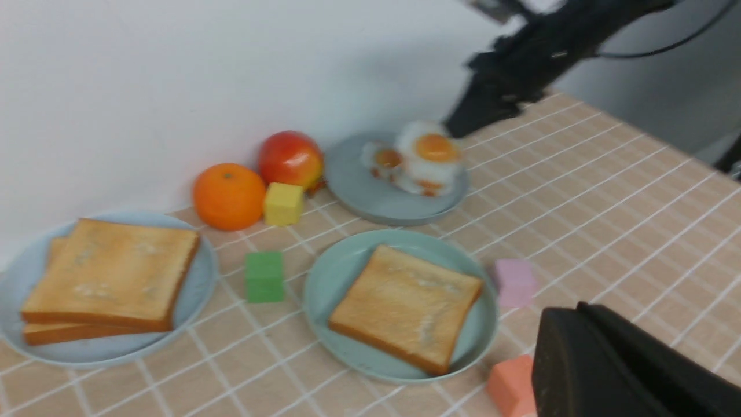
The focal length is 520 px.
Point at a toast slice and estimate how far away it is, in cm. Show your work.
Location: (402, 308)
Edge pixels: (353, 283), (461, 329)
Size in pixels = √((461 − 353)² + (329 − 283)²) = 117 px
Physical size ≈ 11.3 cm
Distance = focal length × physical size / size in pixels = 520 × 11.3 / 117 = 50.2 cm
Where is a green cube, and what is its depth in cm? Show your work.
Location: (263, 265)
Edge pixels: (263, 252), (265, 301)
Size in pixels = √((265 − 263)² + (301 − 252)²) = 49 px
Physical size ≈ 4.9 cm
Distance = focal length × physical size / size in pixels = 520 × 4.9 / 49 = 52.0 cm
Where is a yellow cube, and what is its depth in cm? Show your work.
Location: (284, 198)
Edge pixels: (281, 226), (285, 184)
Size in pixels = √((285 − 281)² + (226 − 184)²) = 42 px
Physical size ≈ 4.8 cm
Distance = focal length × physical size / size in pixels = 520 × 4.8 / 42 = 59.4 cm
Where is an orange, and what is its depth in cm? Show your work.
Location: (227, 187)
Edge pixels: (193, 197), (264, 197)
Size in pixels = 264 − 193 = 71 px
Physical size ≈ 7.5 cm
Distance = focal length × physical size / size in pixels = 520 × 7.5 / 71 = 54.9 cm
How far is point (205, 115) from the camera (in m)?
0.552
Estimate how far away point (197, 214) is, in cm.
57.2
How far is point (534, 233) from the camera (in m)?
0.658
